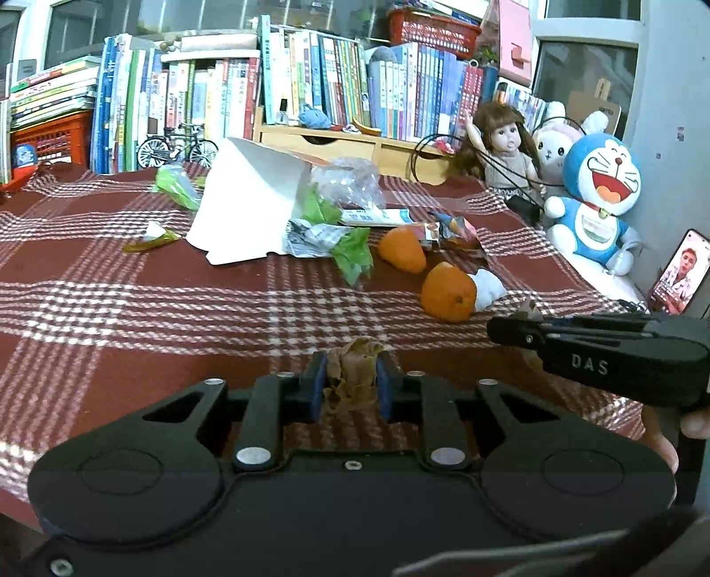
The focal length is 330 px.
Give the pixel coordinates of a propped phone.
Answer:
[679,275]

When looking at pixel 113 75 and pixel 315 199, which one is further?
pixel 113 75

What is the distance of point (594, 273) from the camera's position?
44.7cm

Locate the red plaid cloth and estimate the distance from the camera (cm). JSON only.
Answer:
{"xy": [132, 320], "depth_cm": 20.4}

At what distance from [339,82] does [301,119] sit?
0.128 m

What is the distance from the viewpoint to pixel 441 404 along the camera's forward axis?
8.1 centimetres

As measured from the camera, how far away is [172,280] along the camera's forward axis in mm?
254

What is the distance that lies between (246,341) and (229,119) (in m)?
0.546

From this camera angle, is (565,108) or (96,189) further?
(565,108)

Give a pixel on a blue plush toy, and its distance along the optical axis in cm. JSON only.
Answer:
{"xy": [595, 195], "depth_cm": 45.1}

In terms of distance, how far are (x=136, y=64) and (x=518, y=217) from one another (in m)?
0.799

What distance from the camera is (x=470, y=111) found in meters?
0.678

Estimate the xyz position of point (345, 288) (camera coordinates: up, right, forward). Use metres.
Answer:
(-0.008, -0.006, 0.288)

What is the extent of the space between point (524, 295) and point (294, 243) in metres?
0.249

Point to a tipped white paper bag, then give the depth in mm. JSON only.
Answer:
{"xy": [249, 208], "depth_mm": 307}

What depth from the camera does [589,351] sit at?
11.0 cm

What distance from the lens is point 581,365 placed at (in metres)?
0.115

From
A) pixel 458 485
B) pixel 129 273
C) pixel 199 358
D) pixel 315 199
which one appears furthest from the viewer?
pixel 315 199

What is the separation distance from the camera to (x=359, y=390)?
136 mm

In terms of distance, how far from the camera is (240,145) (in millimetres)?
285

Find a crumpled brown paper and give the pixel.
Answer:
(355, 362)

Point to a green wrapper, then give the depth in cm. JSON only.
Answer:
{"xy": [355, 253], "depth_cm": 28.5}

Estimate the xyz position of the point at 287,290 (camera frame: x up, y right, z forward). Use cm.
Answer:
(-0.9, -5.5, 27.3)
